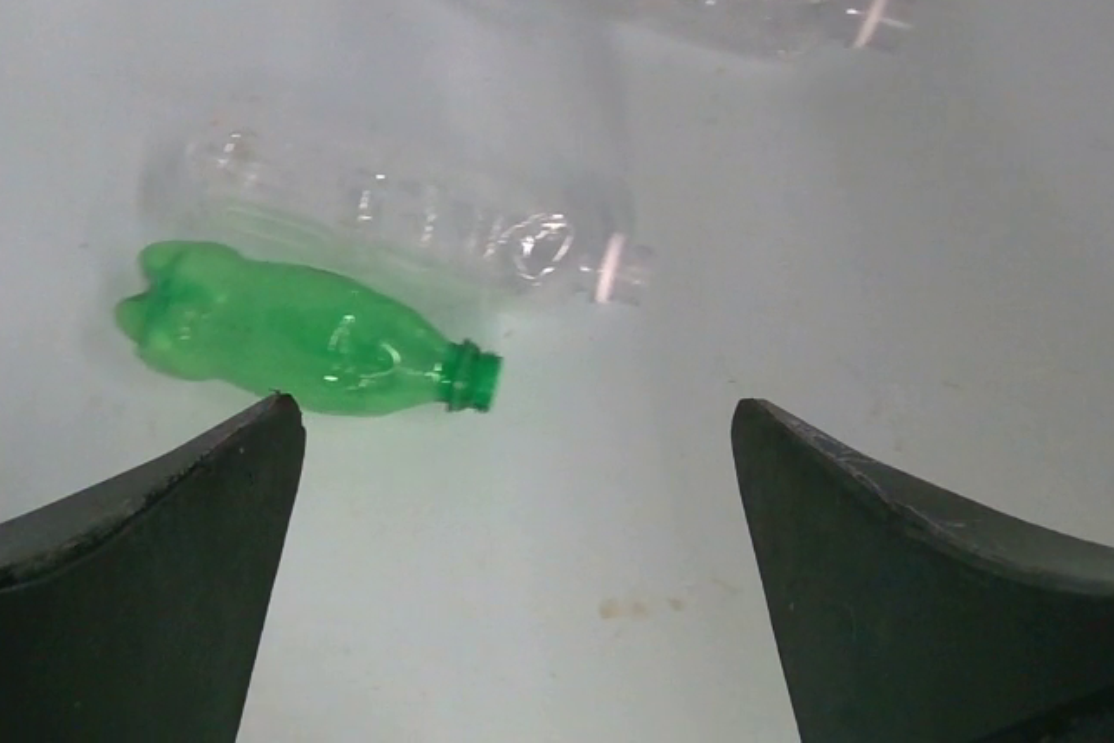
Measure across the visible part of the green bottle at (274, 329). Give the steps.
True size ≈ 15.4 cm
Edge pixels: (136, 294), (495, 386)
Apparent size = √((495 - 136)² + (386 - 294)²) = 371 px
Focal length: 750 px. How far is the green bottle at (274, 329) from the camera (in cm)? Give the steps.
Depth = focal length · true size / apparent size = 750 · 15.4 / 371 = 31.1 cm
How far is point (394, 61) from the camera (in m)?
0.397
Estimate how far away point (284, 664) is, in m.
0.313
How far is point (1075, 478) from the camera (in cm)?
31.5
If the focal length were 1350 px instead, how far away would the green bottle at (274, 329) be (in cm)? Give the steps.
Depth = focal length · true size / apparent size = 1350 · 15.4 / 371 = 56.0 cm
